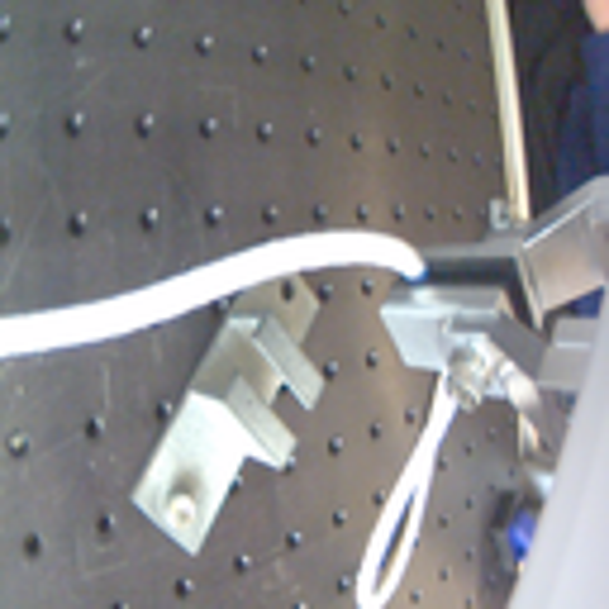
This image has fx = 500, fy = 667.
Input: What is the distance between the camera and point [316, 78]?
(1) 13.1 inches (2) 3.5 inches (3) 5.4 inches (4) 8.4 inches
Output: (4) 8.4 inches
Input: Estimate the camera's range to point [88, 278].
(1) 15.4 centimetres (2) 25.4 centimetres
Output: (1) 15.4 centimetres
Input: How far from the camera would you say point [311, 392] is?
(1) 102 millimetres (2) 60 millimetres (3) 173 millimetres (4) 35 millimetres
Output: (3) 173 millimetres
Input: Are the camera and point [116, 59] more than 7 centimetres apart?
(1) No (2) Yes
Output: (2) Yes
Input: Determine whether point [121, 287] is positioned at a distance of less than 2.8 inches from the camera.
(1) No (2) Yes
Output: (1) No
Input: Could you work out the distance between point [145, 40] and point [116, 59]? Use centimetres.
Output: 1.3 centimetres.
